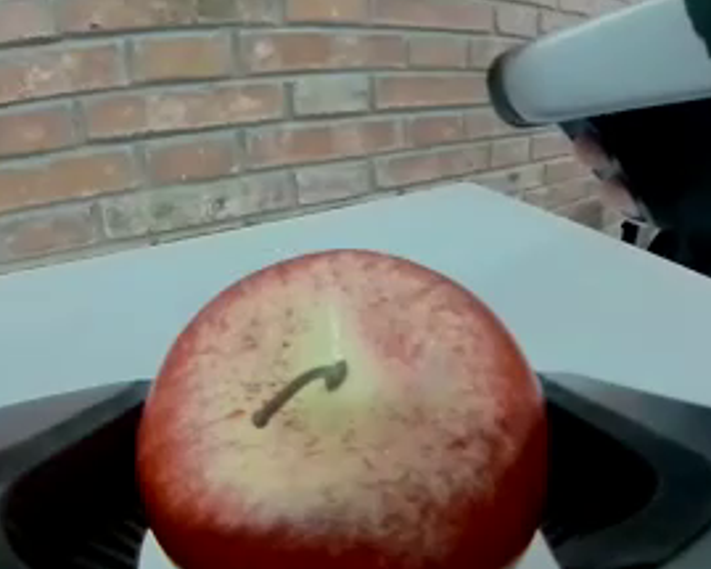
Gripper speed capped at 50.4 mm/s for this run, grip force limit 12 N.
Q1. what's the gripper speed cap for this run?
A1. The gripper speed cap is 50.4 mm/s.

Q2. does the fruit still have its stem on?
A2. Yes, stem is attached.

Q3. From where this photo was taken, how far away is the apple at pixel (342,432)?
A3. 3.0 inches

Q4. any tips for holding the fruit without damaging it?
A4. Grip gently to avoid bruising.

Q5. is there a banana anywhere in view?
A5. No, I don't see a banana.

